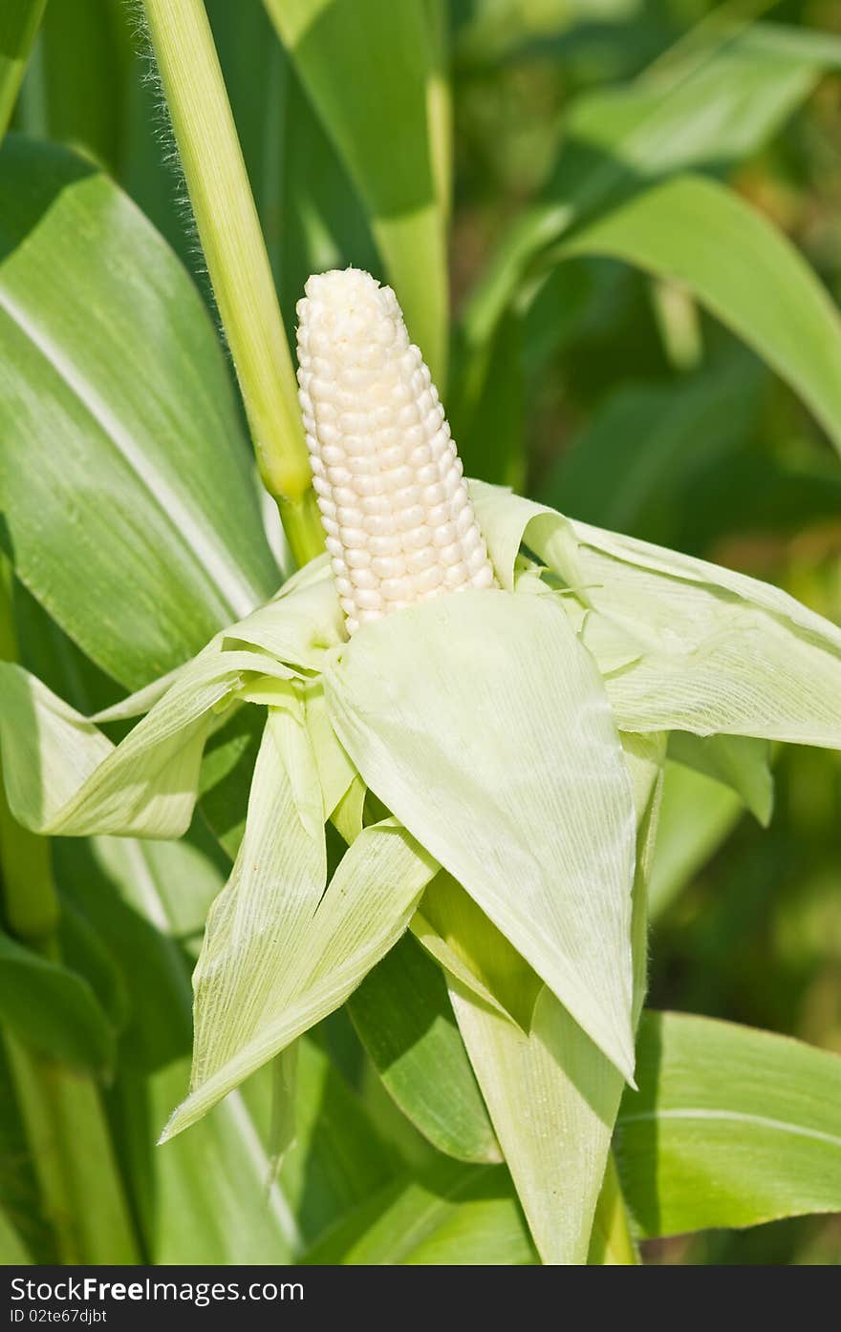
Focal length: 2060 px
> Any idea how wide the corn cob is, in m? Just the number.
0.040
